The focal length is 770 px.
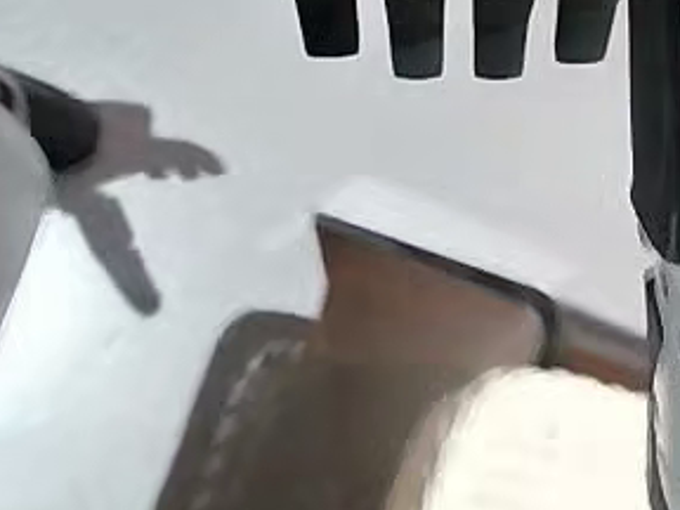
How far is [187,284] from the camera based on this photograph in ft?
2.09

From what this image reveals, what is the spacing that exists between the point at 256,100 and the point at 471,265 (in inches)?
9.88

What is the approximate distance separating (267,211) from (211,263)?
0.06 metres

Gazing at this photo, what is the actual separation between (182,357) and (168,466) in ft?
0.26

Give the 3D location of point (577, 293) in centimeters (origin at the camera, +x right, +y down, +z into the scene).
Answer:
(24.0, 4.1, 77.0)

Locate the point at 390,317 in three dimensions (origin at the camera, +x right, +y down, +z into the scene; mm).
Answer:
(46, 54, 699)

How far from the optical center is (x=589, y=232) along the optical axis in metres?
0.77

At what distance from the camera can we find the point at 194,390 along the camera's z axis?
0.65 m

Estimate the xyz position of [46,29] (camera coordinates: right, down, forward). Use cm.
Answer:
(-21.4, -16.7, 58.7)

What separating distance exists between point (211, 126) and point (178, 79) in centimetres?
4.5

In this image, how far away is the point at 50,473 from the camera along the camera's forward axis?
2.024 ft

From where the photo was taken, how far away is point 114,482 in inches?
24.99

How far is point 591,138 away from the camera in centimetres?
76.5

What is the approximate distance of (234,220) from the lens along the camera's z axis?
0.64 m

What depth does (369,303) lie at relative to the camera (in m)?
0.69

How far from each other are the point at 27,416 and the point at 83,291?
0.296 ft

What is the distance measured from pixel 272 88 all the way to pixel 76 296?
21.4 centimetres

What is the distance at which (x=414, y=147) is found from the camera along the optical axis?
694 mm
